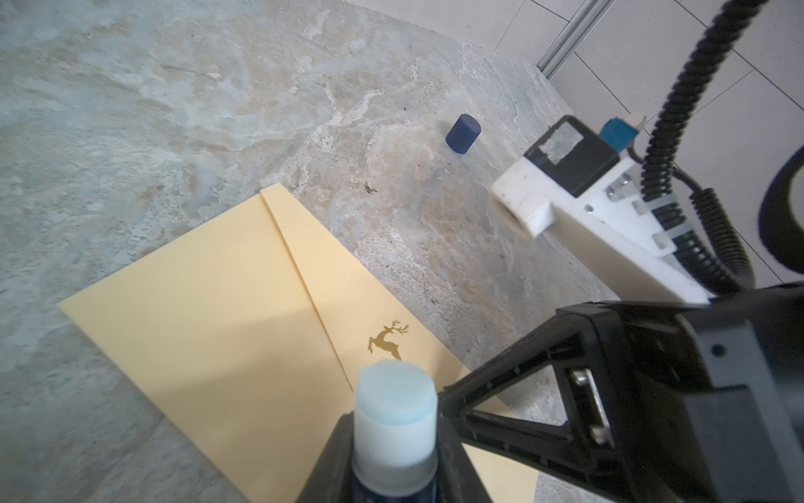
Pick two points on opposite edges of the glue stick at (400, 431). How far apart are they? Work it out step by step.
Real size ≈ 2.1 cm
Edges: (354, 431), (435, 431)
Size in the image = 435 − 354 = 81 px
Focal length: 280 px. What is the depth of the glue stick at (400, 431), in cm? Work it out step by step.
Distance = focal length × real size / size in the image = 280 × 2.1 / 81 = 7.3 cm
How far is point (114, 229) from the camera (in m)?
0.130
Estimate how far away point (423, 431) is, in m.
0.069
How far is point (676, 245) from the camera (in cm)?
11.9
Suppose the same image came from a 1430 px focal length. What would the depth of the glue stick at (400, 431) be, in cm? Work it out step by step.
Distance = focal length × real size / size in the image = 1430 × 2.1 / 81 = 37.1 cm
